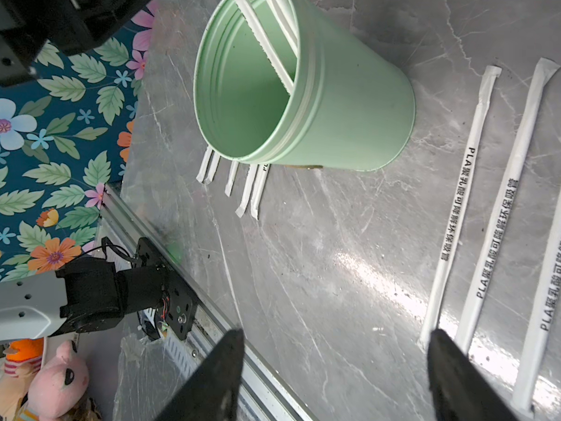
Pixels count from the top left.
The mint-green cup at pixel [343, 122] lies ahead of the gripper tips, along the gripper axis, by 13.5 centimeters.
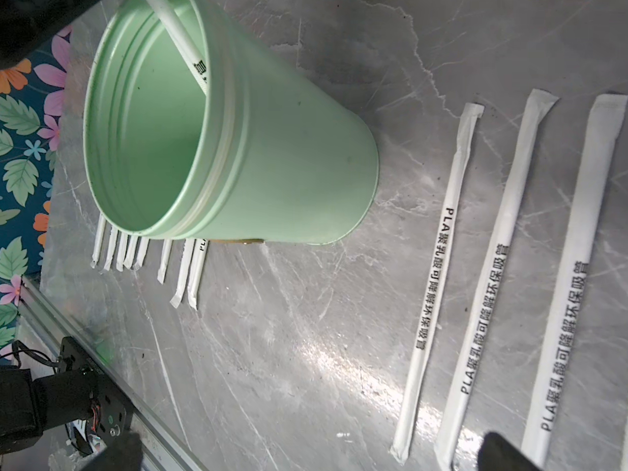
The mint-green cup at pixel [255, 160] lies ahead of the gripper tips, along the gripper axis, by 9.0 centimeters.
